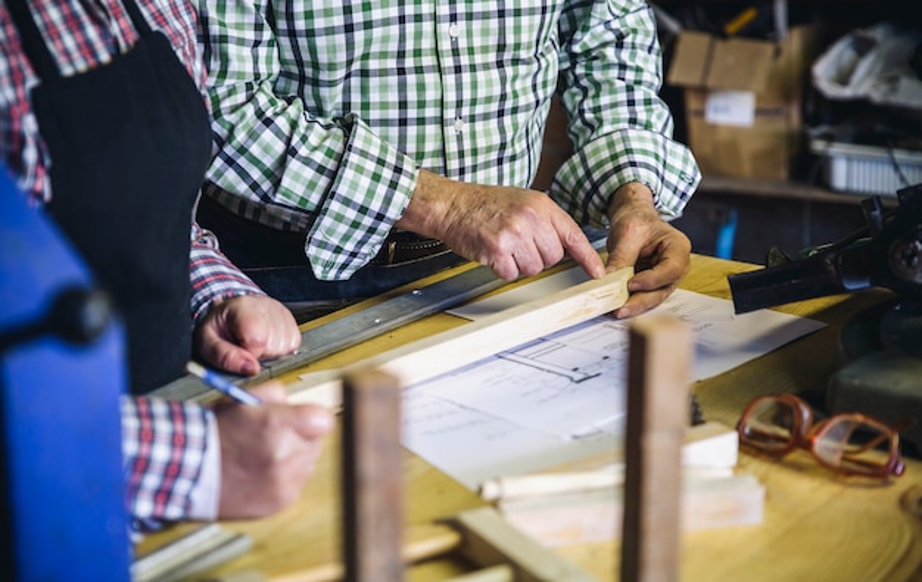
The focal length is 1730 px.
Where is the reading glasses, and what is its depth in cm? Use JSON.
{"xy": [822, 436], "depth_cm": 140.9}
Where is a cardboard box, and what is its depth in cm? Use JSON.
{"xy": [744, 100], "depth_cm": 351.6}
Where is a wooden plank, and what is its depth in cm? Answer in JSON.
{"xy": [476, 339], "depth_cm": 157.7}
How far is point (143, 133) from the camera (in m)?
1.44
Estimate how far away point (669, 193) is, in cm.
202.5
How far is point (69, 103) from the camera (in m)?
1.36
